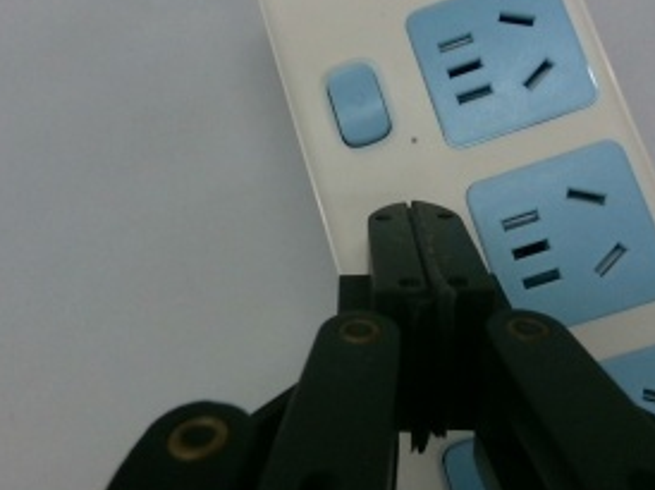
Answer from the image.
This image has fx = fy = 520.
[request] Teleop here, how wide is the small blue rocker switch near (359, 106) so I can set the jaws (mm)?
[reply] 11 millimetres
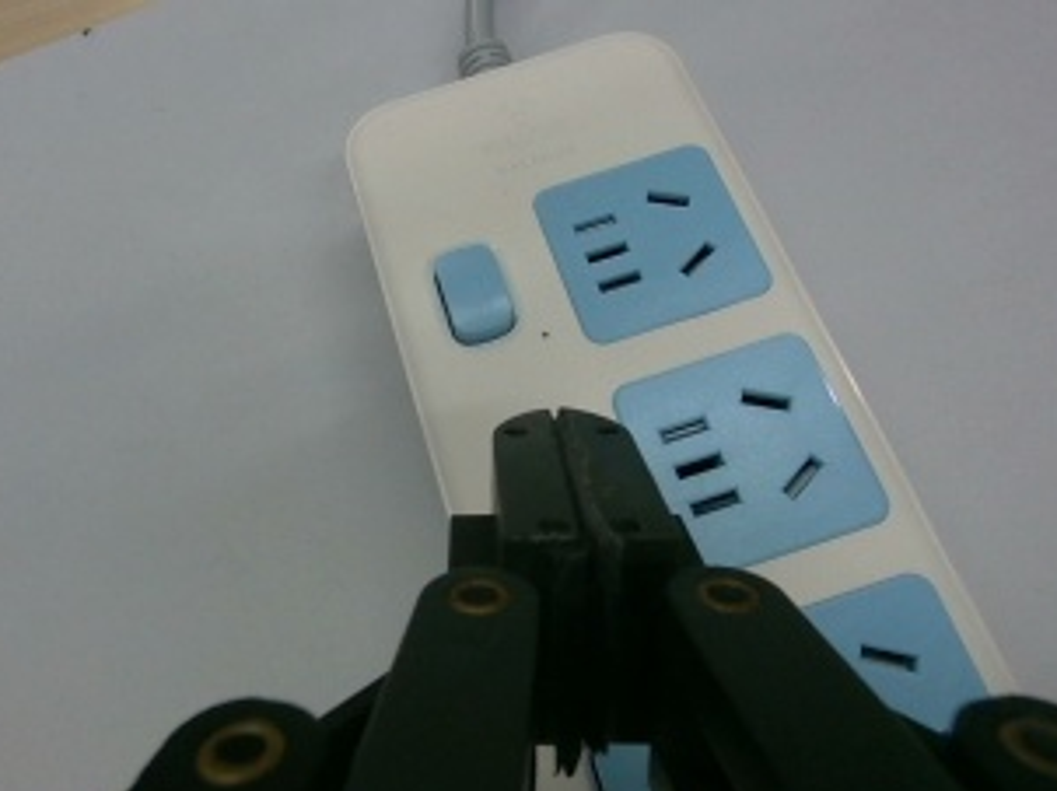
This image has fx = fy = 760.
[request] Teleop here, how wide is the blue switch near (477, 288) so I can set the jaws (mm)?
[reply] 12 millimetres
